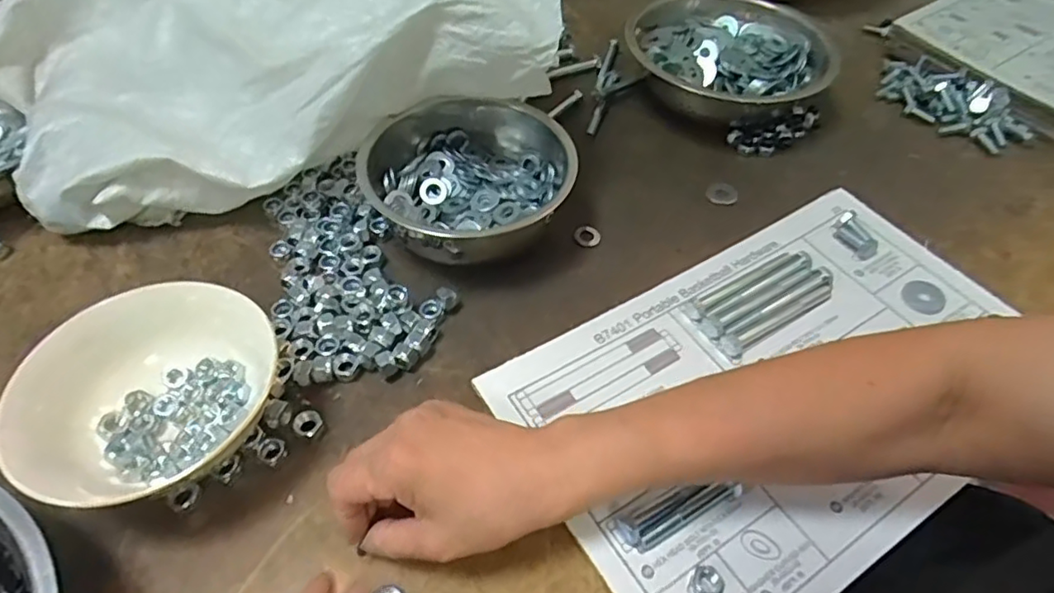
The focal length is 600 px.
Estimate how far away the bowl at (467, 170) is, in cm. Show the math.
Opposite edges: (356, 177), (577, 177)
Real span ~ 18.7 cm
Span in the image = 577 - 356 = 221 px
Depth = focal length * real span / span in the image = 600 * 18.7 / 221 = 50.8 cm
